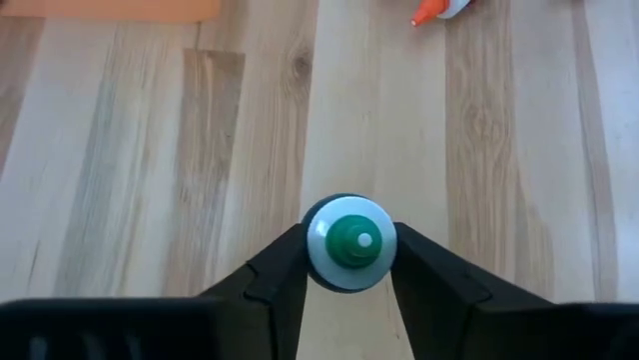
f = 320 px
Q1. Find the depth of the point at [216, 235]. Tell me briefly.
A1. That's 18.6 cm.

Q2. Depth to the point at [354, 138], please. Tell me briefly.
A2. 20.2 cm from the camera.

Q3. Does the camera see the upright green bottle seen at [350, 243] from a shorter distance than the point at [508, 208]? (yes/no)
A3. yes

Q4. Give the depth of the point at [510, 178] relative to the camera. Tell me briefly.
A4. Roughly 20.2 cm.

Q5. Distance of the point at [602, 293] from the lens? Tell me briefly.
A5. About 19.2 cm.

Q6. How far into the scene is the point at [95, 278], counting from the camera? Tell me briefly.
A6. Roughly 17.8 cm.

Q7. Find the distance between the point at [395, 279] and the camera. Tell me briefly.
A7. It's about 9.7 cm away.

